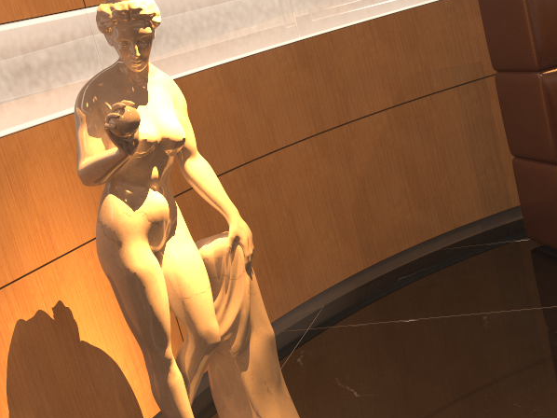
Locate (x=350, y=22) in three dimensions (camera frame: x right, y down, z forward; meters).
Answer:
(0.40, -1.04, 4.59)

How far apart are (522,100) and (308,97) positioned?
3.65ft

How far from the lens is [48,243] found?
3.18 metres

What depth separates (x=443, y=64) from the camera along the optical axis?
4874mm

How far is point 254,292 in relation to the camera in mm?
3065

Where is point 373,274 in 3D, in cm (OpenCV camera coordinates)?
(56, 38, 487)

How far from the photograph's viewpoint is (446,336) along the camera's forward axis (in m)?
3.89

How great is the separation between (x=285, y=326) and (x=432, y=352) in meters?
0.95

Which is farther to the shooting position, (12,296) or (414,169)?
(414,169)

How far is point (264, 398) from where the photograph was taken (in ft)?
10.2

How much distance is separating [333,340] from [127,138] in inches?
80.7

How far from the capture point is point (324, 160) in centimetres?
455

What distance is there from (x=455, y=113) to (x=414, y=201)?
0.58 meters

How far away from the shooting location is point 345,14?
4570 mm

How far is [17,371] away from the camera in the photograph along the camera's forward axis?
3.02 metres

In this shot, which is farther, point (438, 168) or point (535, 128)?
point (438, 168)

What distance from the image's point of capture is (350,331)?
4.22m

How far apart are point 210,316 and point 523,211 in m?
2.42

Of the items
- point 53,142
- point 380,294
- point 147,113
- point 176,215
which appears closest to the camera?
point 147,113

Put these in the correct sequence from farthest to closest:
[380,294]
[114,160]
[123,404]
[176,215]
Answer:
[380,294] > [123,404] > [176,215] > [114,160]

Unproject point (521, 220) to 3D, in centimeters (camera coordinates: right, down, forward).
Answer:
(151, 7, 522)

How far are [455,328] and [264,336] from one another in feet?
4.03

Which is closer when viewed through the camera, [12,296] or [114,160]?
[114,160]
